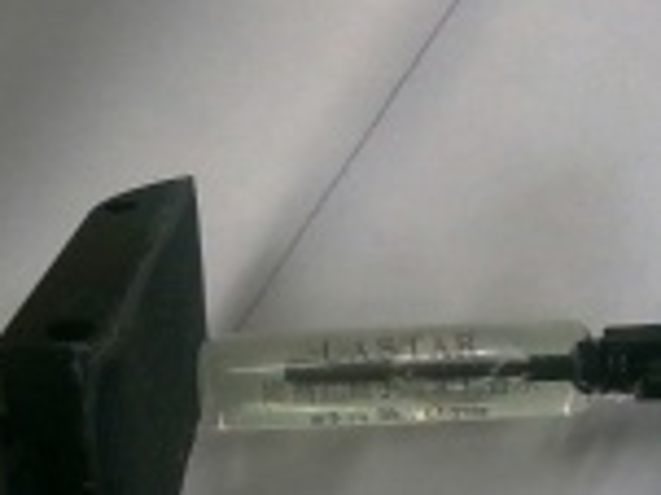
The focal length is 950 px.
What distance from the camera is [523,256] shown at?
119 mm

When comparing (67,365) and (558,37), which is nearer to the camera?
(67,365)

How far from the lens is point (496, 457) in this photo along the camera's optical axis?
11.2cm

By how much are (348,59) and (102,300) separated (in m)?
0.06

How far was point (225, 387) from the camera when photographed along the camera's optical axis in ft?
0.32

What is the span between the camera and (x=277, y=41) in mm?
130

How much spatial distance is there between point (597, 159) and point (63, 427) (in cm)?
7.7

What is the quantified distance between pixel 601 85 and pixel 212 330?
60 mm

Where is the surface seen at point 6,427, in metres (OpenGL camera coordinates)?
(-0.027, -0.015, -0.079)

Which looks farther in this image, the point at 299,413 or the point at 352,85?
the point at 352,85

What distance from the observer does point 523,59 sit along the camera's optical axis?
128 mm

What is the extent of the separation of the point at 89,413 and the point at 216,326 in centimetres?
4.2

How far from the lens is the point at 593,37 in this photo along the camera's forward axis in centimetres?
12.9

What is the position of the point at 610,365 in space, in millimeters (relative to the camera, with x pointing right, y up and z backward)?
(28, -12, -93)

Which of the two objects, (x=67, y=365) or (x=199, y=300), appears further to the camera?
(x=199, y=300)

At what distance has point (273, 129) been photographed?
0.13m

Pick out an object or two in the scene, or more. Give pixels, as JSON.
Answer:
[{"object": "small clear glass vial", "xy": [396, 378]}]

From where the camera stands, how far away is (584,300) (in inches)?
4.62
